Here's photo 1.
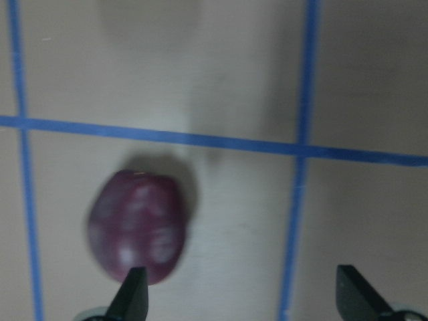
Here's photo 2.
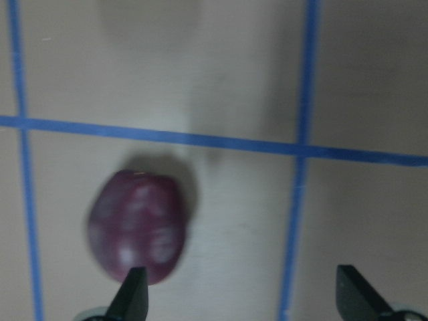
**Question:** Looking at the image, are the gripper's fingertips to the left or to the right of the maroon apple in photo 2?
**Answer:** right

